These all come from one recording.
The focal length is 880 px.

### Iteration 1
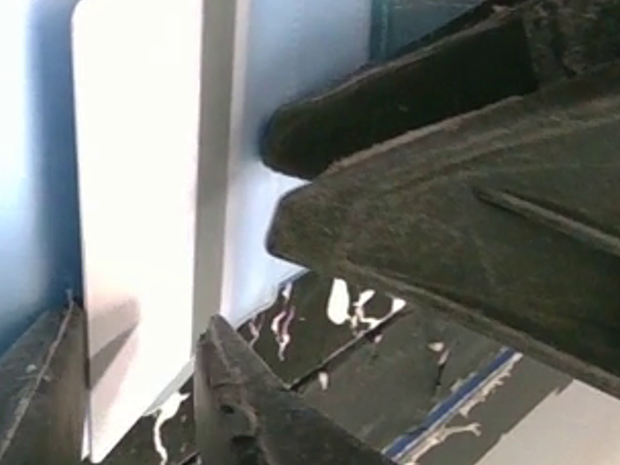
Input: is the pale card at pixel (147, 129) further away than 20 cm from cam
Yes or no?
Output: No.

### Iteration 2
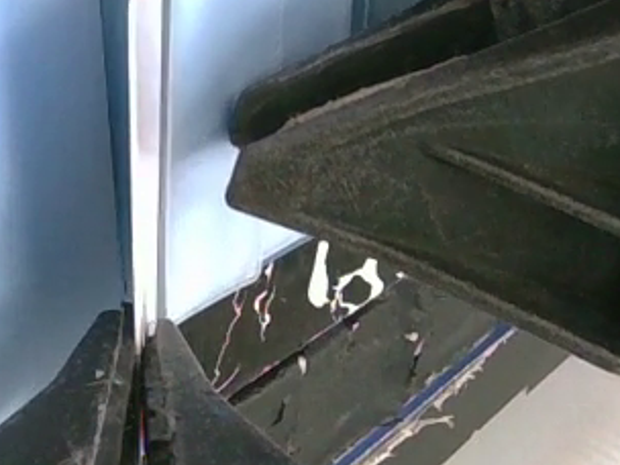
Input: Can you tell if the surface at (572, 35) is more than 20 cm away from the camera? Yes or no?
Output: No.
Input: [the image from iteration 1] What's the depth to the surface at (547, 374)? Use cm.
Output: 42.9 cm.
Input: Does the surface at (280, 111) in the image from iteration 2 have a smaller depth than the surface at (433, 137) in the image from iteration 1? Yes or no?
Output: No.
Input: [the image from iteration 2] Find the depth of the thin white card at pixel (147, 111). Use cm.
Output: 14.2 cm.
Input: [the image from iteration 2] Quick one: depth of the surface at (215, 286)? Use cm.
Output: 19.6 cm.
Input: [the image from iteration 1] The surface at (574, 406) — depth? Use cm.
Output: 49.3 cm.
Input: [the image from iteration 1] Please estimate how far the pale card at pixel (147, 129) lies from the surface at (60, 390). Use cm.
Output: 5.1 cm.
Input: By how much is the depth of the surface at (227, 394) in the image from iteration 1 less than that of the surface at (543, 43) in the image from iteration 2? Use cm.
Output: 3.9 cm.
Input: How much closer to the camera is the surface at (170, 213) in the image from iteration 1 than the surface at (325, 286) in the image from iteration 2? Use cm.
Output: 9.5 cm.
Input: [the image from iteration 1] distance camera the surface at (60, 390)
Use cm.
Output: 11.6 cm.
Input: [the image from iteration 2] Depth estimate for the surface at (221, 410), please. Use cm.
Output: 9.8 cm.
